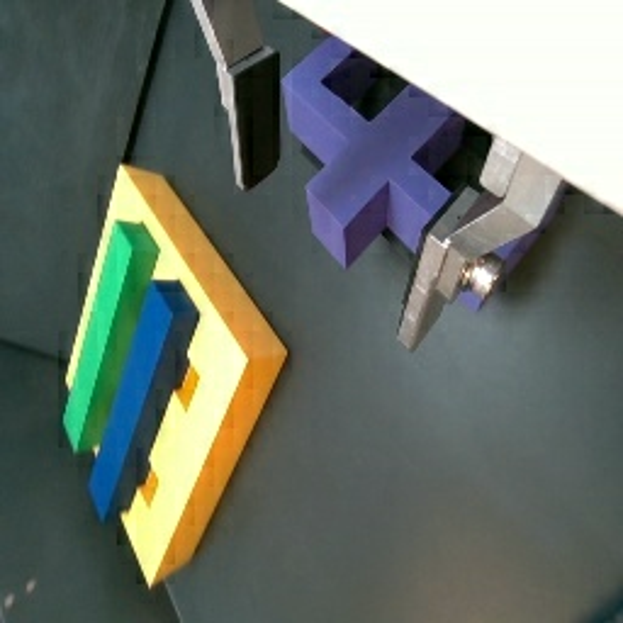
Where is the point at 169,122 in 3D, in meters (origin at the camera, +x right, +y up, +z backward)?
(-0.154, 0.163, -0.431)

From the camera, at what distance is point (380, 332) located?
0.936 ft

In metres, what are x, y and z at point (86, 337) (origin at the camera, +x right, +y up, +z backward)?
(-0.224, -0.018, -0.390)

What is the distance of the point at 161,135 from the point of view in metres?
0.440

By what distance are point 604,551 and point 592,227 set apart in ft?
0.441

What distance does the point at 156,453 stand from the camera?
36.8cm

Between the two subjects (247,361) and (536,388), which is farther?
(247,361)

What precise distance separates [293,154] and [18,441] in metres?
0.451

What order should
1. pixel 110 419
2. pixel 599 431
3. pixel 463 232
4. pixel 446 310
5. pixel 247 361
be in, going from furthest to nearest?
pixel 110 419
pixel 247 361
pixel 446 310
pixel 599 431
pixel 463 232

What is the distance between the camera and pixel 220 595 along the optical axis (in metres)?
0.397

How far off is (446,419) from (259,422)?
174 mm

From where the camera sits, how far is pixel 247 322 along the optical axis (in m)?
0.326

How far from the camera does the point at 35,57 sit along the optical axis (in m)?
0.423

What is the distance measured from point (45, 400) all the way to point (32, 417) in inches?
1.01

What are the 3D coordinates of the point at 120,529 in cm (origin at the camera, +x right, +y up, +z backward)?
(-23.2, -20.4, -47.7)

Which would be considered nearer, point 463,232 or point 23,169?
point 463,232

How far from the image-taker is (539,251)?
8.83 inches

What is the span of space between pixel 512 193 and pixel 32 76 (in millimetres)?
524

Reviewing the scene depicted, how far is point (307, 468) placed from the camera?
12.88 inches

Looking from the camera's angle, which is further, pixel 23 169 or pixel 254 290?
pixel 23 169

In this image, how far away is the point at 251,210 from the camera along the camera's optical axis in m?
0.359

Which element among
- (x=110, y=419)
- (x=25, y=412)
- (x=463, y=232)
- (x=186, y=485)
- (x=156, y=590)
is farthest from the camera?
(x=25, y=412)

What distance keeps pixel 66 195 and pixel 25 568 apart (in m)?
0.331
